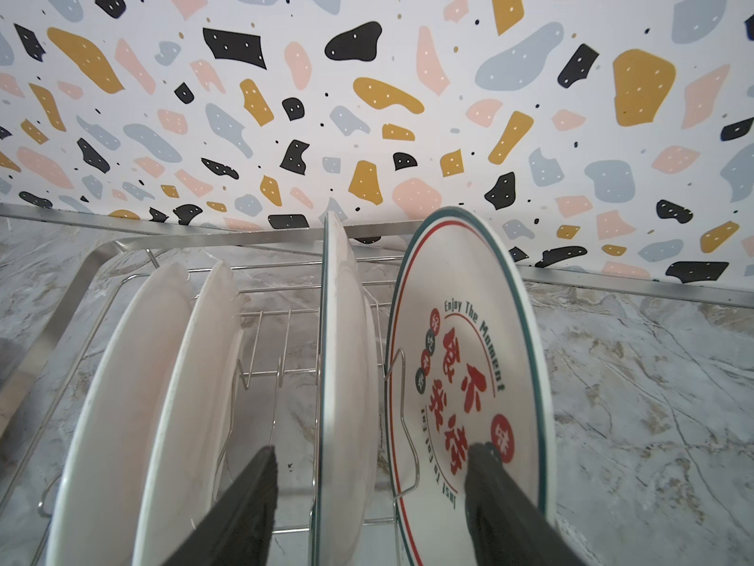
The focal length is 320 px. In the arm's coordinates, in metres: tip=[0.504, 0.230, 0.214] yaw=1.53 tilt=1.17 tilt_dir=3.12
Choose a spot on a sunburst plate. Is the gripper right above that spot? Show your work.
Sunburst plate: pixel (343, 391)
Where the gripper would land: (371, 477)
Gap right in the image ≈ -0.008 m
Gap up in the image ≈ 0.017 m
Image right, in the arm's axes = (cos(yaw), sin(yaw)) = (cos(1.53), sin(1.53)) = (0.041, 0.999)
Image up, in the arm's axes = (-sin(yaw), cos(yaw)) = (-0.999, 0.041)
Move = gap right * image right + gap up * image up = -0.008 * (0.041, 0.999) + 0.017 * (-0.999, 0.041) = (-0.017, -0.007) m
New position = tip + move = (0.504, 0.230) + (-0.017, -0.007) = (0.487, 0.223) m
Distance to move = sqrt((-0.017)^2 + (-0.007)^2) = 0.018 m
Lined up (within 0.02 m)? 0.018 < 0.02, so yes
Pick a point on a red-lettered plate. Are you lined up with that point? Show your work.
Red-lettered plate: pixel (465, 343)
Where the gripper would land: (371, 477)
Gap right in the image ≈ 0.052 m
Gap up in the image ≈ 0.069 m
Image right, in the arm's axes = (cos(yaw), sin(yaw)) = (cos(1.53), sin(1.53)) = (0.041, 0.999)
Image up, in the arm's axes = (-sin(yaw), cos(yaw)) = (-0.999, 0.041)
Move = gap right * image right + gap up * image up = 0.052 * (0.041, 0.999) + 0.069 * (-0.999, 0.041) = (-0.067, 0.055) m
New position = tip + move = (0.504, 0.230) + (-0.067, 0.055) = (0.437, 0.285) m
Distance to move = sqrt((-0.067)^2 + 0.055^2) = 0.087 m
Lined up (within 0.02 m)? 0.087 >= 0.02, so no
